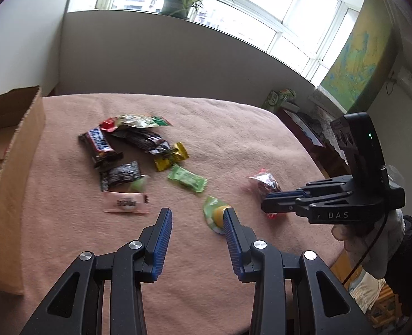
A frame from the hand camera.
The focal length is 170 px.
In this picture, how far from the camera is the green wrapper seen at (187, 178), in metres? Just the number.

0.21

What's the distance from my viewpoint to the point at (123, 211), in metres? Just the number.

0.16

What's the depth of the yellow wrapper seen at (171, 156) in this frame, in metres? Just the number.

0.22

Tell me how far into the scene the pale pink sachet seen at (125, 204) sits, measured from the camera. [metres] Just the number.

0.16

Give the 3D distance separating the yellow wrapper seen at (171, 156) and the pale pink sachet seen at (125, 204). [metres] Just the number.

0.09

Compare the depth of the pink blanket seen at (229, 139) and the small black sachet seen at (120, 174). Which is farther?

pink blanket

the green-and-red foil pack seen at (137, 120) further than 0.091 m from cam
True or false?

true

